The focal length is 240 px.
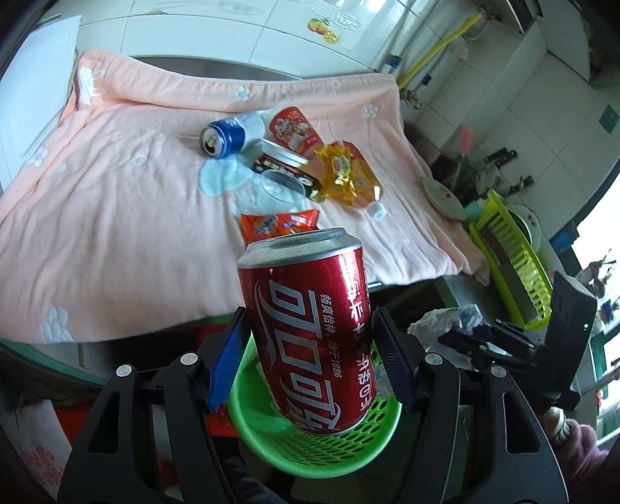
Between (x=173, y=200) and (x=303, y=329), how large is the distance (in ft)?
0.879

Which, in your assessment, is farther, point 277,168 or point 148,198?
point 277,168

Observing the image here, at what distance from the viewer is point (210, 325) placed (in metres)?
0.220

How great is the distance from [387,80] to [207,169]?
0.558 m

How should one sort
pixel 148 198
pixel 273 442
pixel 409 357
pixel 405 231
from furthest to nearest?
pixel 405 231
pixel 273 442
pixel 148 198
pixel 409 357

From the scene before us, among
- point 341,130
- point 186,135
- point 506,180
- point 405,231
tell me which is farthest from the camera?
point 506,180

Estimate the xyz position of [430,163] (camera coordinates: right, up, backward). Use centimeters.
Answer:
(42.1, 31.0, -73.8)

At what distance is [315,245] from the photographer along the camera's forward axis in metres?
0.097

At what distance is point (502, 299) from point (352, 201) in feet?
1.763

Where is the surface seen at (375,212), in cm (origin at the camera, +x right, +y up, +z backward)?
(10.7, 6.4, -39.0)

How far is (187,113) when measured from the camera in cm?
40.1

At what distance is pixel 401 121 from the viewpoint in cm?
71.5

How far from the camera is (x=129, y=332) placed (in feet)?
0.537

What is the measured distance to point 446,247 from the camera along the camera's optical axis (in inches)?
19.53

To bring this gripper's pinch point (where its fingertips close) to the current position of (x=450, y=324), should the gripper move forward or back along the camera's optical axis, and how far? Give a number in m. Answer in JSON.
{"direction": "forward", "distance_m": 0.058}

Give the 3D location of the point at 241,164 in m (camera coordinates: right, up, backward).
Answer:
(-0.119, 0.145, -0.374)

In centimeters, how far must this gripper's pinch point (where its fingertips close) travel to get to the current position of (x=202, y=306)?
12.9

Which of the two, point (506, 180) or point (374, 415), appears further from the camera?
point (506, 180)

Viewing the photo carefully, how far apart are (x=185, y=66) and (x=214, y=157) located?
0.291m

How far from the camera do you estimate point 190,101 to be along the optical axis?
15.74 inches

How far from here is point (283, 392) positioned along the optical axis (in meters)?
0.102

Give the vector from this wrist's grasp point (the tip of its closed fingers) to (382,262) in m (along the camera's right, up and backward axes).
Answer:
(0.108, 0.016, -0.228)

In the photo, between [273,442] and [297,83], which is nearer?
[273,442]

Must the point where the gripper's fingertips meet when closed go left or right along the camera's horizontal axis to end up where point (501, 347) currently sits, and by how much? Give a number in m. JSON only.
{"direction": "right", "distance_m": 0.203}

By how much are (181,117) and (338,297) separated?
0.497 metres

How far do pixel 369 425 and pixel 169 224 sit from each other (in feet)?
1.376

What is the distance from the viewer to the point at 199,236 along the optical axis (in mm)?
260
